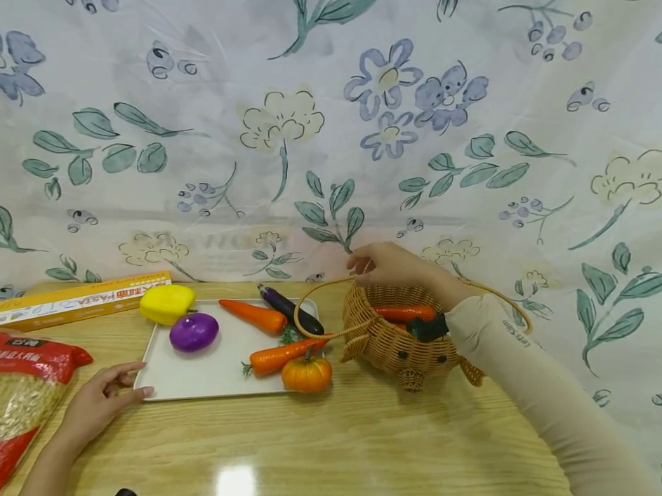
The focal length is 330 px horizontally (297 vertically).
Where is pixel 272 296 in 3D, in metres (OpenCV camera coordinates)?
(-0.119, 0.109, 0.668)

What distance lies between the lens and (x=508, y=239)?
27.81 inches

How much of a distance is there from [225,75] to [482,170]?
1.515 feet

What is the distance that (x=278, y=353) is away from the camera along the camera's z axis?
0.56 m

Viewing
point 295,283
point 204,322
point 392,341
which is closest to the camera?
point 392,341

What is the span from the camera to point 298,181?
1.900 ft

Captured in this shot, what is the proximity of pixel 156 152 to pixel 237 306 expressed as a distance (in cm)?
33.2

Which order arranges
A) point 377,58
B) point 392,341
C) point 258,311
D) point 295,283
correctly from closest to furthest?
point 377,58, point 392,341, point 258,311, point 295,283

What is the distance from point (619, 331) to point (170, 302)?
27.98 inches

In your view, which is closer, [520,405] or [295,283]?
[520,405]

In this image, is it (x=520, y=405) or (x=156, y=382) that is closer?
(x=520, y=405)

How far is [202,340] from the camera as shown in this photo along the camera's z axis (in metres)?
0.56

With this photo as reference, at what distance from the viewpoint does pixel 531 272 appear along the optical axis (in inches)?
25.88

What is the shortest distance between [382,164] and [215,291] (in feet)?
1.42

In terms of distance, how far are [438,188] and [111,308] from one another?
66.5 cm

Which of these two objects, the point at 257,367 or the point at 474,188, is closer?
the point at 257,367

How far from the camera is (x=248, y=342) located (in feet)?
1.98

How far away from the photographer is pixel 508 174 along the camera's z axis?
61.2cm

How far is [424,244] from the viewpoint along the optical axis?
72.5cm

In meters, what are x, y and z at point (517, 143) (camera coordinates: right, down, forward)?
(0.314, -0.195, 0.569)

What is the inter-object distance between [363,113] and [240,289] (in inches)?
17.76

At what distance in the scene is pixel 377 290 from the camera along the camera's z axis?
0.71 metres

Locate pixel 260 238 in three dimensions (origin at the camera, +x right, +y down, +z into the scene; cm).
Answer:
(-14.1, -2.0, 66.1)
